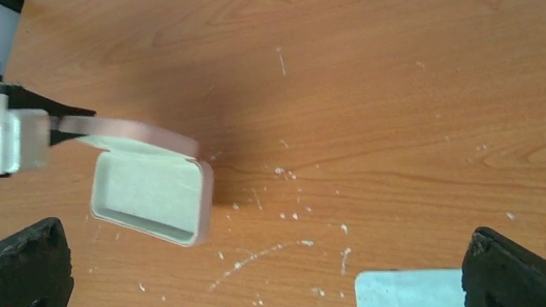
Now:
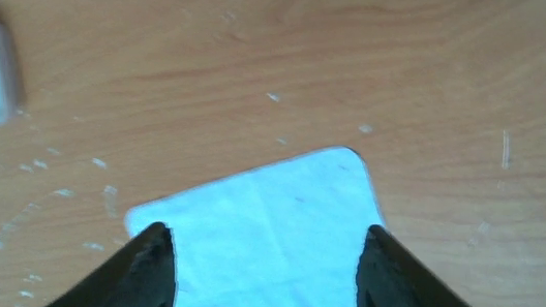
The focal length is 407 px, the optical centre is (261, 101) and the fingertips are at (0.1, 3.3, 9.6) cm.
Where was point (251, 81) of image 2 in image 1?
[493, 199]
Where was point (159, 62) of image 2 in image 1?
[417, 168]
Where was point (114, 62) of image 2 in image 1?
[380, 160]
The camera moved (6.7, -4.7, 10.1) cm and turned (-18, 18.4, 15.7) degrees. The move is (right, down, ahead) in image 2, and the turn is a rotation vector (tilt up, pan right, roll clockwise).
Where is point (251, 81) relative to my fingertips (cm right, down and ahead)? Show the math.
In image 1: (493, 199)
Lens distortion: small
Corrected for the turn = (493, 199) rotated by (18, -18.4, -15.7) degrees = (341, 24)
Disparity in x = 341 − 251 = 90 px
Pixels from centre = 341 − 261 = 80 px
Depth = (focal length × move right − pixels from centre × move ahead) ÷ disparity = (407 × 6.7 − 80 × 10.1) ÷ 90 = (2726.9 − 808) ÷ 90 = 1918.9 ÷ 90 = 21.3 cm
Right of the camera = (x − centre x) × depth ÷ focal length = (251 − 261) × 21.3 ÷ 407 = -0.5 cm
Down from the camera = (y − centre y) × depth ÷ focal length = (81 − 101) × 21.3 ÷ 407 = -1.0 cm
From the fingertips = (right, down, depth) − fingertips = (-0.5, -1.0, 21.3) − (0.1, 3.3, 9.6) = (-0.6, -4.3, 11.7) cm
Would closing now pinch that exact spot? no
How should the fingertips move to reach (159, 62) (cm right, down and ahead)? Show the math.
In image 1: (417, 168)
Lens distortion: small
Corrected for the turn = (417, 168) rotated by (18, -18.4, -15.7) degrees = (275, 14)
Disparity in x = 275 − 159 = 116 px
Pixels from centre = 275 − 261 = 14 px
Depth = (focal length × move right − pixels from centre × move ahead) ÷ disparity = (407 × 6.7 − 14 × 10.1) ÷ 116 = (2726.9 − 141.4) ÷ 116 = 2585.5 ÷ 116 = 22.3 cm
Right of the camera = (x − centre x) × depth ÷ focal length = (159 − 261) × 22.3 ÷ 407 = -5.6 cm
Down from the camera = (y − centre y) × depth ÷ focal length = (62 − 101) × 22.3 ÷ 407 = -2.1 cm
From the fingertips = (right, down, depth) − fingertips = (-5.6, -2.1, 22.3) − (0.1, 3.3, 9.6) = (-5.7, -5.4, 12.7) cm
Would closing now pinch that exact spot? no
